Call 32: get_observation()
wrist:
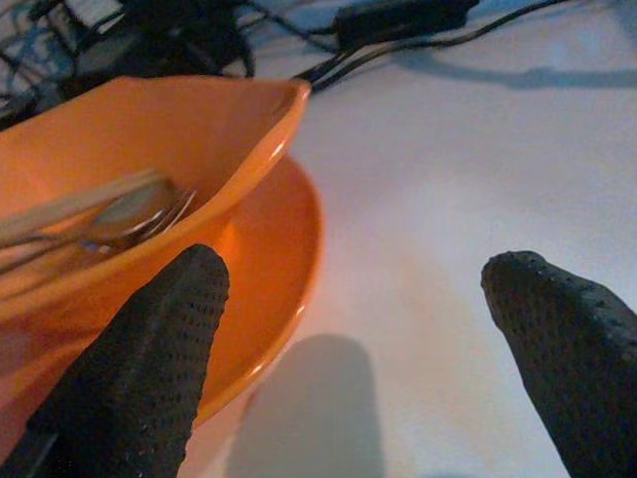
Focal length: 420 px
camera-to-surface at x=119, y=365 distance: 6 cm.
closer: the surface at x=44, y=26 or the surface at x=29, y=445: The surface at x=29, y=445.
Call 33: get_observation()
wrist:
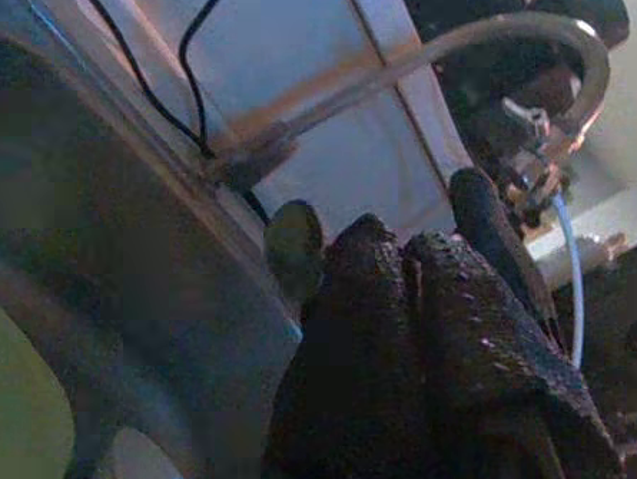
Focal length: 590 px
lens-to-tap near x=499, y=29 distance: 45 cm.
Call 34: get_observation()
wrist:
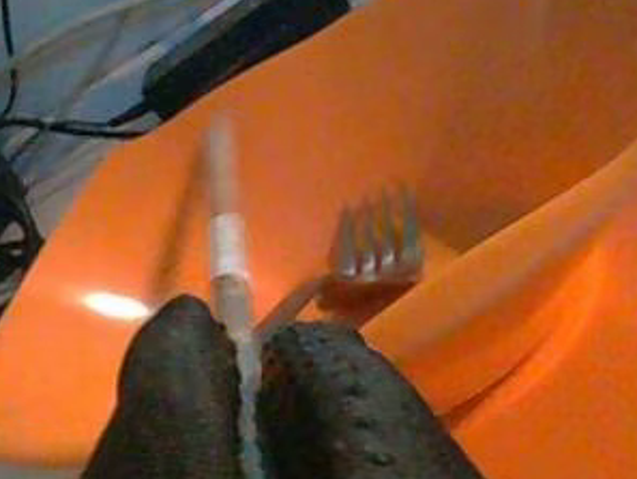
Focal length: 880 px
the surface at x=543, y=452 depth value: 17 cm.
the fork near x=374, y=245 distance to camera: 25 cm.
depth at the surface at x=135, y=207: 28 cm.
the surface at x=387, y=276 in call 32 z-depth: 17 cm.
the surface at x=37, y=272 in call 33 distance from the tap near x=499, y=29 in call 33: 42 cm.
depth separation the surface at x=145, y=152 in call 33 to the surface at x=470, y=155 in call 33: 17 cm.
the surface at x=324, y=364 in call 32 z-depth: 14 cm.
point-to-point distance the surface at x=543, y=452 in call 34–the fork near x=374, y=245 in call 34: 9 cm.
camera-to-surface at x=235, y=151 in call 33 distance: 49 cm.
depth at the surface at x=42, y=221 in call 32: 16 cm.
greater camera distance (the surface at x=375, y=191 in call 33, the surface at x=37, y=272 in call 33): The surface at x=375, y=191 in call 33.
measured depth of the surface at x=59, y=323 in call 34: 24 cm.
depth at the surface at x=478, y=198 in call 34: 25 cm.
